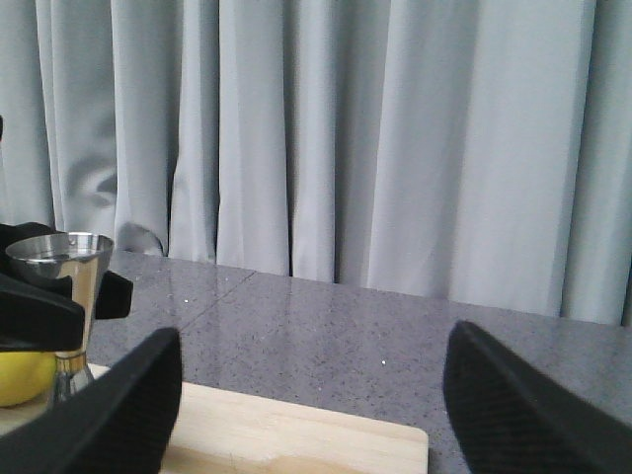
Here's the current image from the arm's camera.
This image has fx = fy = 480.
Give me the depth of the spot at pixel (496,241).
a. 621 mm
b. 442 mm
a. 621 mm

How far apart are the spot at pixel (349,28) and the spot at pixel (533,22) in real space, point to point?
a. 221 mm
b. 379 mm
a. 221 mm

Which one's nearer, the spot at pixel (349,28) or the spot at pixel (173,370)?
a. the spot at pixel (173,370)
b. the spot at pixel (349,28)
a. the spot at pixel (173,370)

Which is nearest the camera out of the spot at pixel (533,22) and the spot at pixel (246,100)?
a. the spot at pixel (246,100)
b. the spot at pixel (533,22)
b. the spot at pixel (533,22)

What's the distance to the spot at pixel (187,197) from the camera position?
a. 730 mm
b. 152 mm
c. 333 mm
a. 730 mm

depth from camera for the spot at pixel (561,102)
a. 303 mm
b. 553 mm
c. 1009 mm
b. 553 mm

